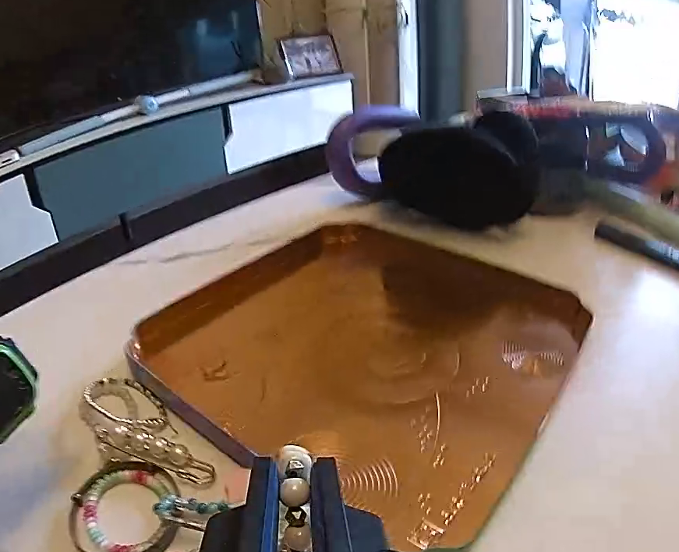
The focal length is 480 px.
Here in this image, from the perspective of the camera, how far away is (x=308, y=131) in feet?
5.353

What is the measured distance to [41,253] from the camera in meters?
1.075

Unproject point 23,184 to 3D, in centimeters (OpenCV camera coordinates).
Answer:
(-75.5, -25.3, 97.5)

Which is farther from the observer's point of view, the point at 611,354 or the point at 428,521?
the point at 611,354

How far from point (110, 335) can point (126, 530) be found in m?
0.177

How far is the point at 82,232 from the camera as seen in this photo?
1154mm

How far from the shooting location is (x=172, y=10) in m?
1.256

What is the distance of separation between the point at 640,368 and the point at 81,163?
1232mm

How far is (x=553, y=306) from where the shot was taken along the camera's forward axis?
33.3 cm

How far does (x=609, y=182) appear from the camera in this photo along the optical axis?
0.548 metres

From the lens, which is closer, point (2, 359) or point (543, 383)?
point (2, 359)

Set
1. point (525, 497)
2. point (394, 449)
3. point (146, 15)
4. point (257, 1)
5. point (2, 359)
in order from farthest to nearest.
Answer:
point (257, 1) → point (146, 15) → point (394, 449) → point (525, 497) → point (2, 359)

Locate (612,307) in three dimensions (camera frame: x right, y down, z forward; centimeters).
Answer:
(23.0, 1.8, 35.7)

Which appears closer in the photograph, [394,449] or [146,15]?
[394,449]

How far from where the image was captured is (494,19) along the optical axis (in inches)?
72.45

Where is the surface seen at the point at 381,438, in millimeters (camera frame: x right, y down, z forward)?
(24, 86, 247)

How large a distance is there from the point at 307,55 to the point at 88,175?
899mm

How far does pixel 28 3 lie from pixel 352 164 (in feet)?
3.694

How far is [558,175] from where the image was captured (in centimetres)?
48.9

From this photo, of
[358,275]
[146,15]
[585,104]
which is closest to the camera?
[358,275]

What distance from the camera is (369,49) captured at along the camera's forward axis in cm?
173.7

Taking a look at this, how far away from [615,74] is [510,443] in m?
3.561

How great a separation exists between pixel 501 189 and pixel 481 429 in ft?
0.790
